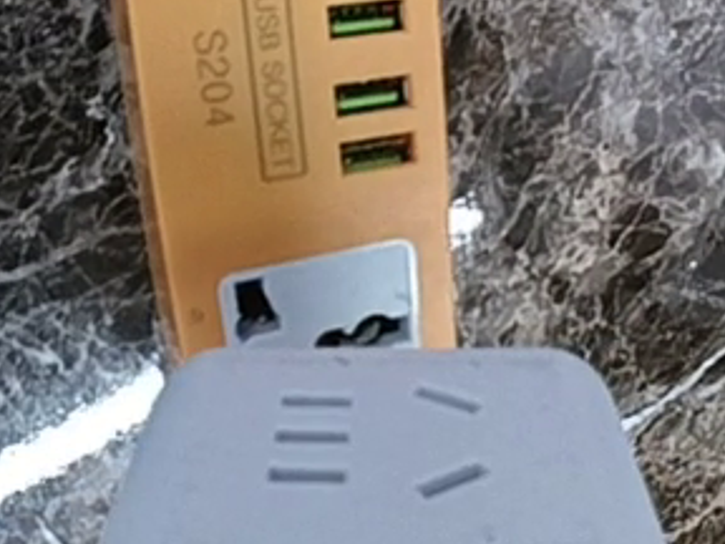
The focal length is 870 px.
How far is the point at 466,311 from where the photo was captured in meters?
0.19

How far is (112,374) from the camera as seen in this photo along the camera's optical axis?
167mm

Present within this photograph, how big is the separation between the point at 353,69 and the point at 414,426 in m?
0.06

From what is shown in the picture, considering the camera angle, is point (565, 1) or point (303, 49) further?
point (565, 1)

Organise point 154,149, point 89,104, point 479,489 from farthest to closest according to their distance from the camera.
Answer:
1. point 89,104
2. point 154,149
3. point 479,489

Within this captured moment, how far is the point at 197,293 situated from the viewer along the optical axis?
135 mm

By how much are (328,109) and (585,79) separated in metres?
0.08

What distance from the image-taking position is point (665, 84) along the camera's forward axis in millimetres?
193

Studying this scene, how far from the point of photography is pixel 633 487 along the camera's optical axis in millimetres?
80

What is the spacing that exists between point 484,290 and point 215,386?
4.15 inches

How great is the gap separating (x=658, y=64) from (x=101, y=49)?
124 mm

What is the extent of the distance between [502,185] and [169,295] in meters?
0.08

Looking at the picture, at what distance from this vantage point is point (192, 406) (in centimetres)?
9.3

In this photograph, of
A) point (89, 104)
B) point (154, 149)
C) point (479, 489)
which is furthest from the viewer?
point (89, 104)

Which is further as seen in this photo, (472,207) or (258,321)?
(472,207)

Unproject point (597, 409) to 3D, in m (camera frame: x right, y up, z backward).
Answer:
(0.026, -0.015, -0.091)

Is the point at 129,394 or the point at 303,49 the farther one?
the point at 129,394

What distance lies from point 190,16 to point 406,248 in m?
0.05

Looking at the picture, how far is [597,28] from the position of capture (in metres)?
0.18

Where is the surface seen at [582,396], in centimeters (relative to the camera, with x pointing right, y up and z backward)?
(2.4, -1.4, -9.3)

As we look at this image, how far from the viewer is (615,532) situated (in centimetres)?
7.4

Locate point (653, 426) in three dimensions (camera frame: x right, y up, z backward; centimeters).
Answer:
(8.0, -4.3, -22.8)

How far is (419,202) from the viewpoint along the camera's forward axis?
5.66 inches
